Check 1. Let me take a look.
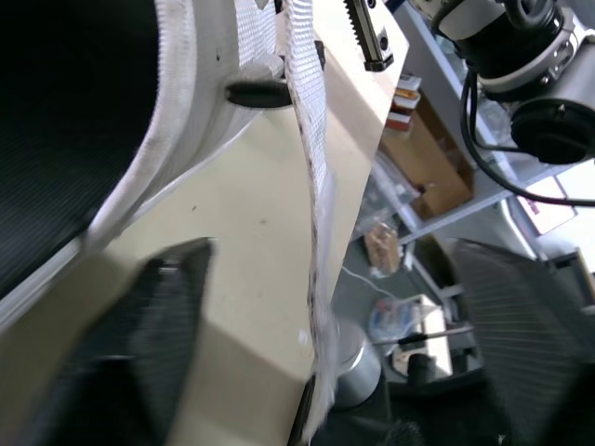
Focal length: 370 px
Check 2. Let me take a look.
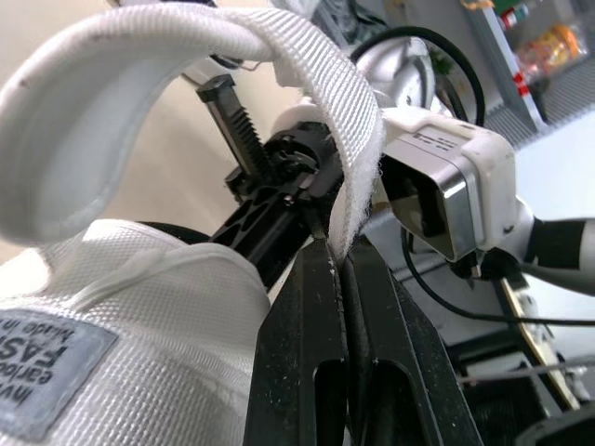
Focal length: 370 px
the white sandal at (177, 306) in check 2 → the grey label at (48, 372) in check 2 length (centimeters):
2.8
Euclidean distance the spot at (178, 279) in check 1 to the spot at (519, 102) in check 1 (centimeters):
27.7
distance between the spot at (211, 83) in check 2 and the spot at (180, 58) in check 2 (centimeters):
8.4
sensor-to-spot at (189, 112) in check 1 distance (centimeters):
6.5
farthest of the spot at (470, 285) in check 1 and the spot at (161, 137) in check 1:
spot at (470, 285) in check 1
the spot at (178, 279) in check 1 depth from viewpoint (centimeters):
7.3
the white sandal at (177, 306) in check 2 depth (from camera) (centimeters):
8.9
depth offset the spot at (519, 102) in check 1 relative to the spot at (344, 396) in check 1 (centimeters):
-7.0
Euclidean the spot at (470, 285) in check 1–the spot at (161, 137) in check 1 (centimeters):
7.9
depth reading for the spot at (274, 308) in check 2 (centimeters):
7.1
